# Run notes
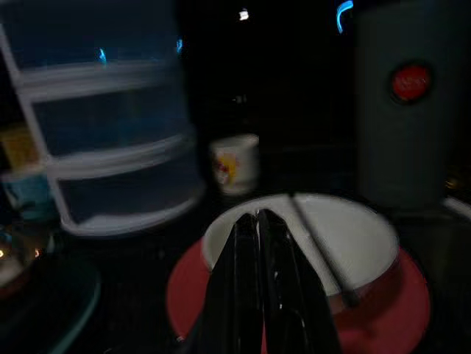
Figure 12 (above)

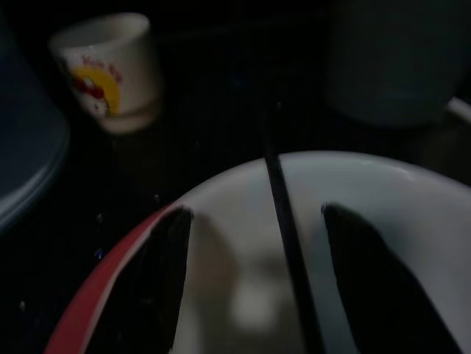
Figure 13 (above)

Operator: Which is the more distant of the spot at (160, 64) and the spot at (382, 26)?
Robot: The spot at (160, 64)
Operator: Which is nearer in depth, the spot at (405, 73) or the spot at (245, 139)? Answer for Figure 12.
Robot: The spot at (405, 73)
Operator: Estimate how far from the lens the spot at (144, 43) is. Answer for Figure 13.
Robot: About 248 mm
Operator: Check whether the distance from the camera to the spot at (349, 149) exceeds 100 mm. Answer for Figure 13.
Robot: Yes
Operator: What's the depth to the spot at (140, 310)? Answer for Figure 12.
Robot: About 267 mm
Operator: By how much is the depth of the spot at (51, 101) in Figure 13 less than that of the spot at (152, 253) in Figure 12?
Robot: 72 mm
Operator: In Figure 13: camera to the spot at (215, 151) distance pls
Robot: About 254 mm
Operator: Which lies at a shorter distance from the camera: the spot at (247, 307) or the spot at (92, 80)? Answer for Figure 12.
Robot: The spot at (247, 307)
